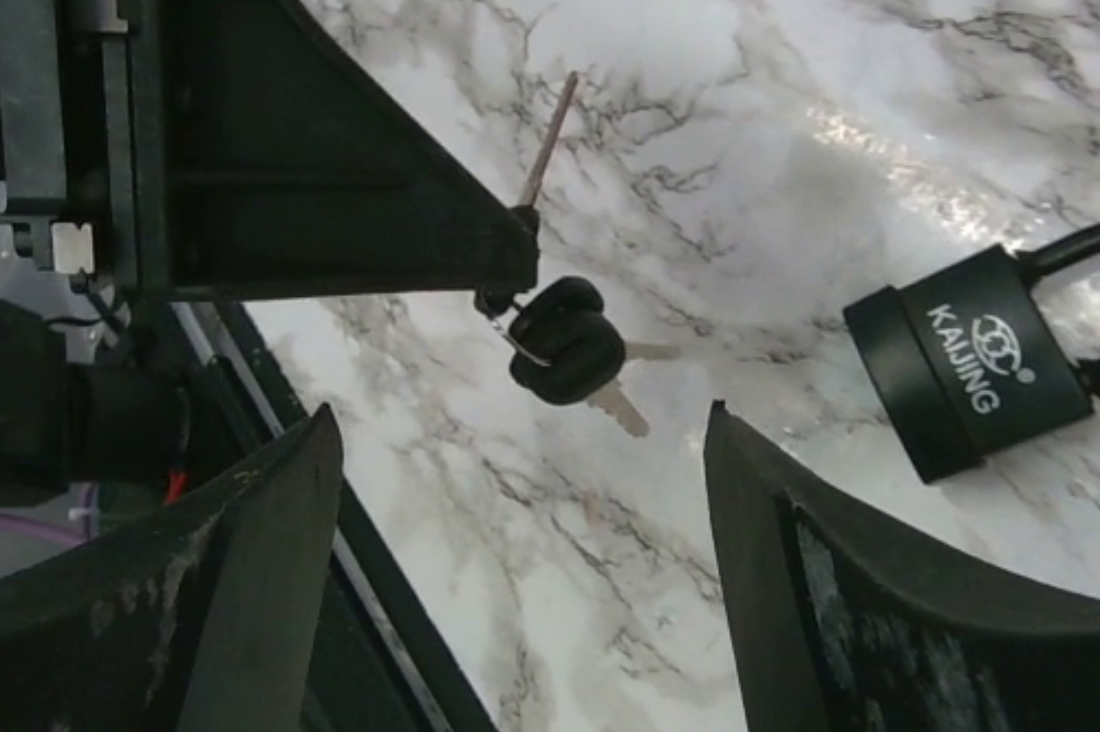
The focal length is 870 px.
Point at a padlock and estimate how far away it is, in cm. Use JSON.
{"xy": [971, 369], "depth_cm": 23.4}
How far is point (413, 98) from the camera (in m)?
0.418
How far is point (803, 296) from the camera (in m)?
0.292
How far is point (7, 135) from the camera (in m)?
0.151
